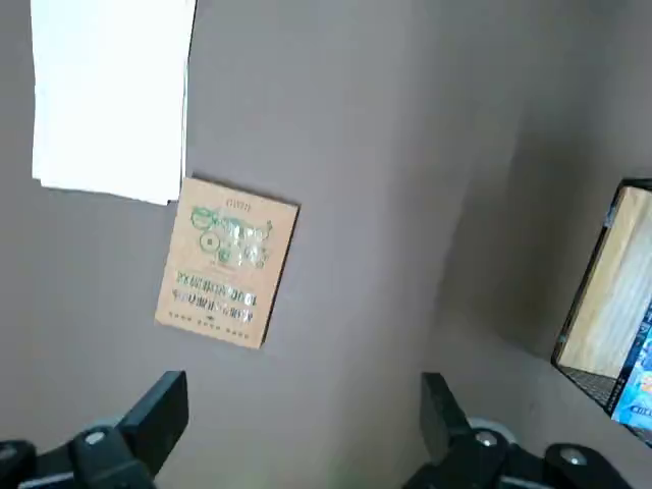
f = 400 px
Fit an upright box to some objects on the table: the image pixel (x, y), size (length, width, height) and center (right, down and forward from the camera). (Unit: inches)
1. brown cardboard box: [228, 248], [9.2, 6.8, 0.8], [-6.1, 1.3, 23.6] in

